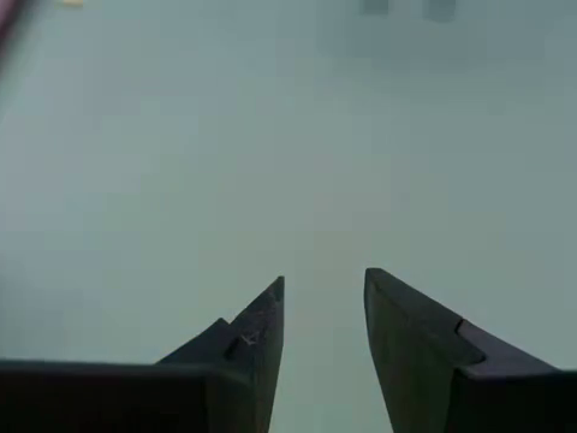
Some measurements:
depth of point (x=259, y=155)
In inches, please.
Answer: 13.4 inches
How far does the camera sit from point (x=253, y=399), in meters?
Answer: 0.062 meters
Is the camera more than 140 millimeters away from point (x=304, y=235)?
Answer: yes
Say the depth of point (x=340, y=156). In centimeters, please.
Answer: 32.9 centimeters
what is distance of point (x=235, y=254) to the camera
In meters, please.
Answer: 0.317 meters
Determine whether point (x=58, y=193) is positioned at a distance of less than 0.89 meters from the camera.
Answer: yes
